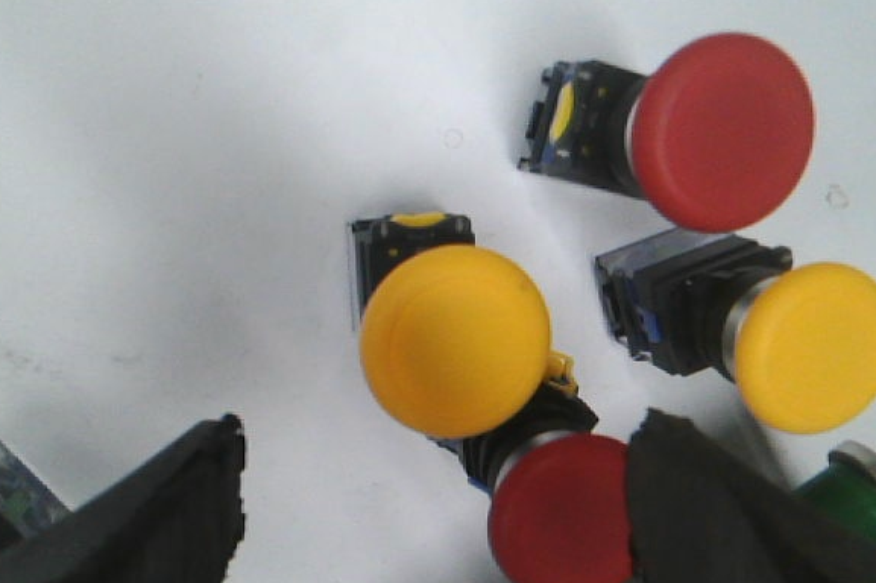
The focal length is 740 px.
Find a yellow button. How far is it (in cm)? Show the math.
Position in the image: (819, 334)
Edge pixels: (816, 264), (816, 431)
Span in pixels = 431 - 264 = 167 px
Physical span: about 3.7 cm
Distance = focal length * physical span / span in pixels = 740 * 3.7 / 167 = 16.4 cm
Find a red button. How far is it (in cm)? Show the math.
Position in the image: (723, 117)
Edge pixels: (722, 34), (722, 231)
Span in pixels = 231 - 34 = 197 px
Physical span: about 3.8 cm
Distance = focal length * physical span / span in pixels = 740 * 3.8 / 197 = 14.3 cm
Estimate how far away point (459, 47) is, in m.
0.206
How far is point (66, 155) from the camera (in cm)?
19.0
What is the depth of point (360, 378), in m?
0.220
